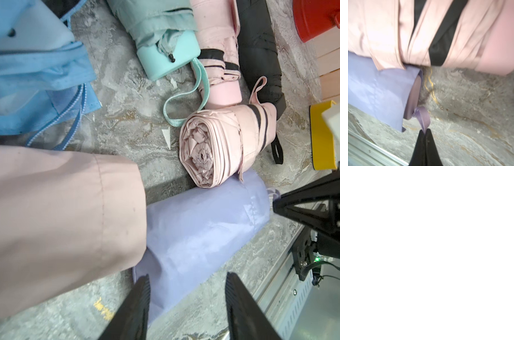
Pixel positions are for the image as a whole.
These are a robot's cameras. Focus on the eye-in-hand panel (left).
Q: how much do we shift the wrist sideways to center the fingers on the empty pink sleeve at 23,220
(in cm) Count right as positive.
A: -7.4
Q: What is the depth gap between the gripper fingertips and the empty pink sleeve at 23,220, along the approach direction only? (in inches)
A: 0.2
